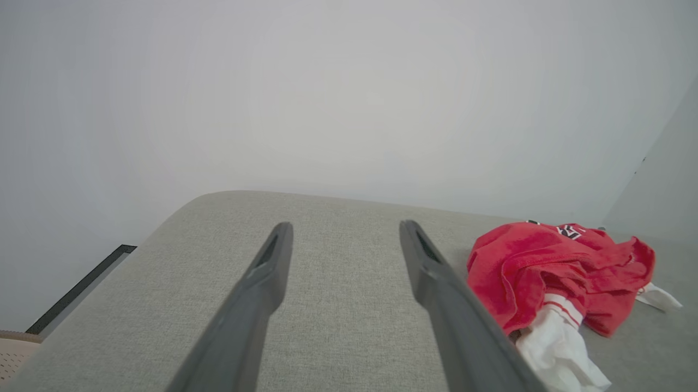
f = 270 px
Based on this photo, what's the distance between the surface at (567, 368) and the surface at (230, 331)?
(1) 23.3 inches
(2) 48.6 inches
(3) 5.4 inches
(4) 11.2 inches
(4) 11.2 inches
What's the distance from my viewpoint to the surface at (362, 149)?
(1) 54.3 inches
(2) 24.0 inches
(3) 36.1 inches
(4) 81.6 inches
(2) 24.0 inches
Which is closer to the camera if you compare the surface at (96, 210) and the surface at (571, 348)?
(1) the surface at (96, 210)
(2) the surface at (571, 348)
(2) the surface at (571, 348)
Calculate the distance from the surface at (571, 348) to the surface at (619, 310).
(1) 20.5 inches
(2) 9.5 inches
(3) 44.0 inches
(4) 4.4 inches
(4) 4.4 inches
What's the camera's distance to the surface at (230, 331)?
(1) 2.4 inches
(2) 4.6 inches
(1) 2.4 inches
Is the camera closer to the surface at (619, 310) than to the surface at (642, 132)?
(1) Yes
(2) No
(1) Yes
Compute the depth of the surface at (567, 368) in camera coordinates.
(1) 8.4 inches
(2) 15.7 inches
(1) 8.4 inches
